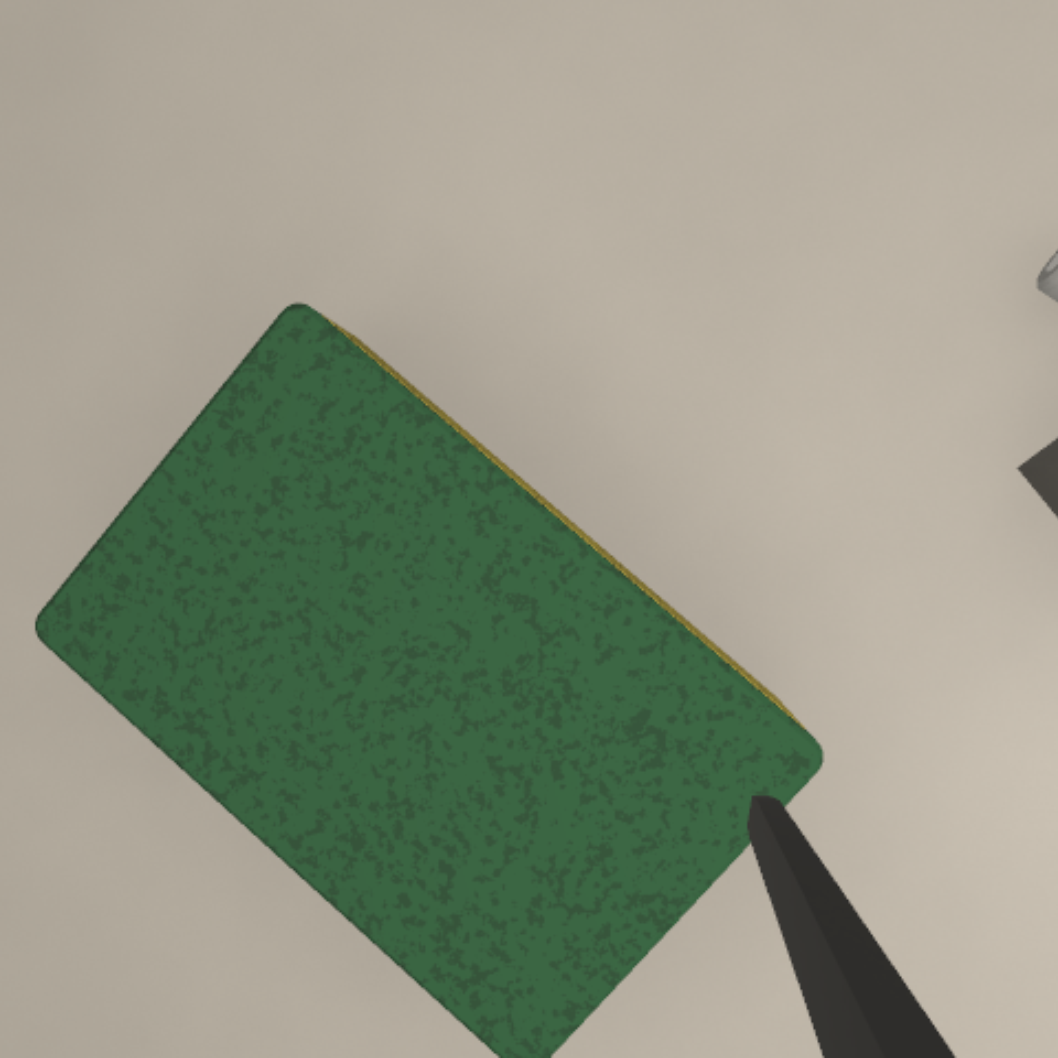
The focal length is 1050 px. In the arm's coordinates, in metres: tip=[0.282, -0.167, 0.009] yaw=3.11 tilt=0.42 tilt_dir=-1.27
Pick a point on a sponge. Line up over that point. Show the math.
Sponge: pixel (424, 686)
Where the gripper would land: (415, 714)
Gap right in the image ≈ 0.002 m
Gap up in the image ≈ 0.005 m
Image right, in the arm's axes = (cos(yaw), sin(yaw)) = (cos(3.11), sin(3.11)) = (-1.000, 0.032)
Image up, in the arm's axes = (-sin(yaw), cos(yaw)) = (-0.032, -1.000)
Move = gap right · image right + gap up · image up = 0.002 · (-1.000, 0.032) + 0.005 · (-0.032, -1.000) = (-0.002, -0.005) m
Goal = tip + move = (0.282, -0.167) + (-0.002, -0.005) = (0.280, -0.172) m
Distance to move = √((-0.002)² + (-0.005)²) = 0.005 m
Lined up before moving (within 0.02 m)? 0.005 < 0.02, so yes
